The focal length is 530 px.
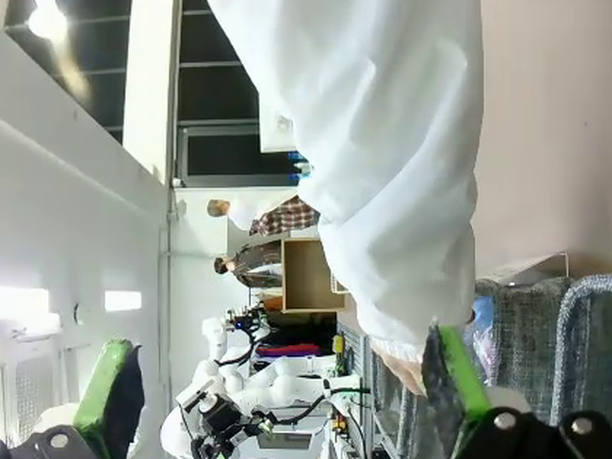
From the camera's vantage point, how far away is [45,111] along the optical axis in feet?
10.30

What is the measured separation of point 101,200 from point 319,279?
7.531ft

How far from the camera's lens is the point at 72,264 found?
3505mm

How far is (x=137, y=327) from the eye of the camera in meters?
4.69

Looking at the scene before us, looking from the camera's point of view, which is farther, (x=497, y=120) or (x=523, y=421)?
(x=497, y=120)

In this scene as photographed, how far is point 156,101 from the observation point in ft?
16.61

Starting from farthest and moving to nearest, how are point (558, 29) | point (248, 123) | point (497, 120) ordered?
point (248, 123) > point (497, 120) > point (558, 29)

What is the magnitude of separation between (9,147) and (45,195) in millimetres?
522

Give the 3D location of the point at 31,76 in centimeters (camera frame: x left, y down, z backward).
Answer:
(173.3, -96.1, -293.6)

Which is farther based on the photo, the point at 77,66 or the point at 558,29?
the point at 77,66

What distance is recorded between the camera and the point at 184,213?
563.8cm

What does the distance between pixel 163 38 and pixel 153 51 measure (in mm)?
175

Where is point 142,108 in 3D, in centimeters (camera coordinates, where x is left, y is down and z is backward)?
(164.0, -121.1, -503.6)

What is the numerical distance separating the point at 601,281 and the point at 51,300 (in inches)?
136.28

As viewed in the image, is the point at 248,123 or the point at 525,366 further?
the point at 248,123

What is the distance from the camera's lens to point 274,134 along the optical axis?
5.19 m

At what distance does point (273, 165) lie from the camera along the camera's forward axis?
5.63 m

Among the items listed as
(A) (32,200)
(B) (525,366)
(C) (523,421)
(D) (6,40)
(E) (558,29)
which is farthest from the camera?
(A) (32,200)

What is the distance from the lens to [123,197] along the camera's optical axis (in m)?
4.52

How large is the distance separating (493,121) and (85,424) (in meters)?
0.54

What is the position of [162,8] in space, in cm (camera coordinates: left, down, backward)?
(147.0, -229.6, -501.0)

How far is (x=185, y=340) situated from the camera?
5638 millimetres

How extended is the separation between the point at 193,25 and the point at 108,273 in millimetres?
2984
